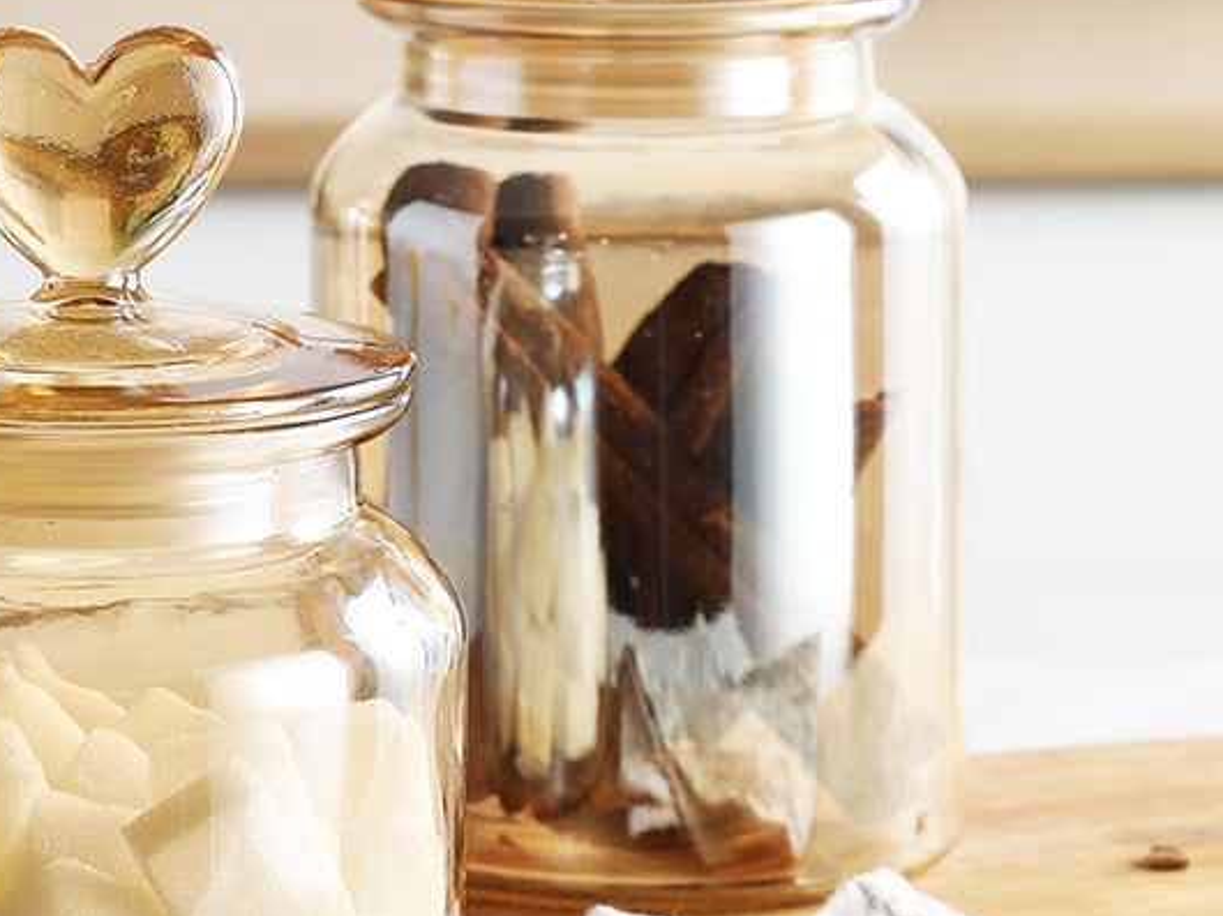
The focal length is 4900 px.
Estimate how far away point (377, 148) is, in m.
0.77
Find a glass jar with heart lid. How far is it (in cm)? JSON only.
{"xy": [663, 347], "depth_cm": 74.5}
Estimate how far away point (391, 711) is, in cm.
65.4
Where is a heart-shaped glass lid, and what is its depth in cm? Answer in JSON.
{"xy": [88, 264], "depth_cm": 65.3}
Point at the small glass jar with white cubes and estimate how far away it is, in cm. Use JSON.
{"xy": [88, 695], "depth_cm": 63.5}
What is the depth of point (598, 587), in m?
0.76
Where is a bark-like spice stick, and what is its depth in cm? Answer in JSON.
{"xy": [545, 508], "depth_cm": 75.5}
